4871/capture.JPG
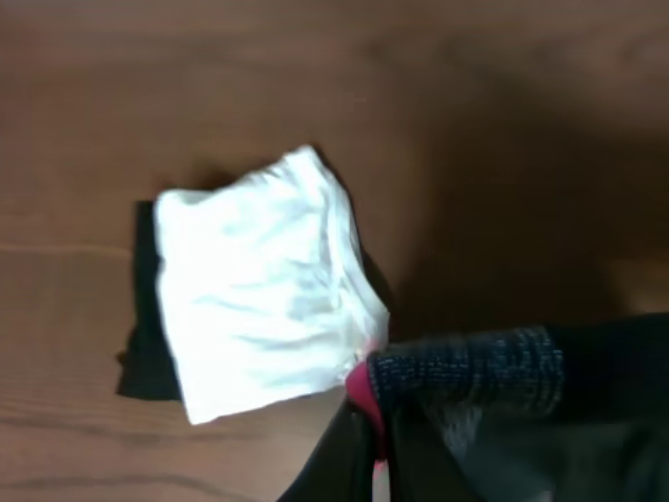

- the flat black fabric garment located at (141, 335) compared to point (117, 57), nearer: flat black fabric garment located at (141, 335)
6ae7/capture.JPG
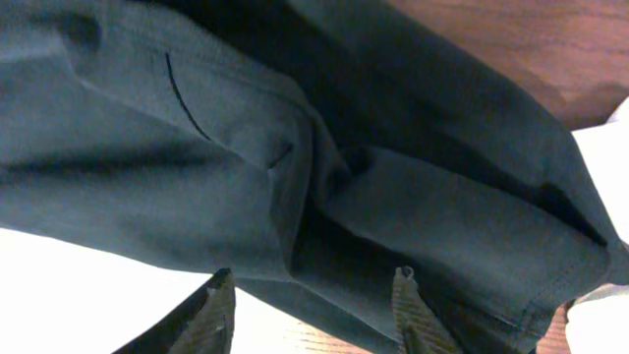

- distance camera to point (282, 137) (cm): 11.3
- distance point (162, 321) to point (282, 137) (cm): 6.9
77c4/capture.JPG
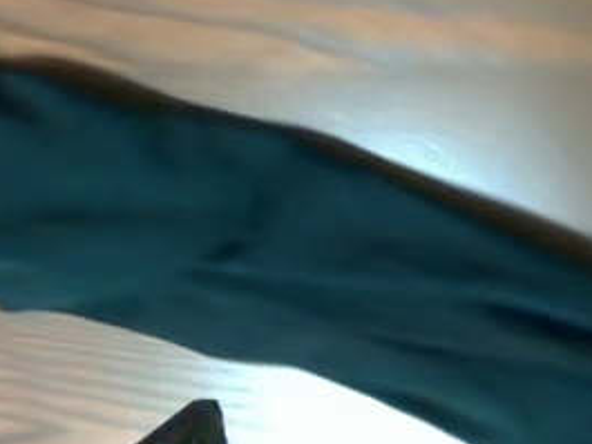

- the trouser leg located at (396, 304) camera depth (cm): 30.4
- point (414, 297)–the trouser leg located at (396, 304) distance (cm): 0.8
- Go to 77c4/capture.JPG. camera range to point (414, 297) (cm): 30.0
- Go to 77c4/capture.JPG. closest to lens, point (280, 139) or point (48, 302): point (280, 139)
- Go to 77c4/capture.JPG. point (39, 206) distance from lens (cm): 32.9
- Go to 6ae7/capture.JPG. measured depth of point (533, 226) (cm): 11.4
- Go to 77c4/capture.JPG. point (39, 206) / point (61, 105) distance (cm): 4.3
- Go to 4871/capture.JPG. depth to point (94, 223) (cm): 55.2
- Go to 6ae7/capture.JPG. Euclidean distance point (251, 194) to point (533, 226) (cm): 10.5
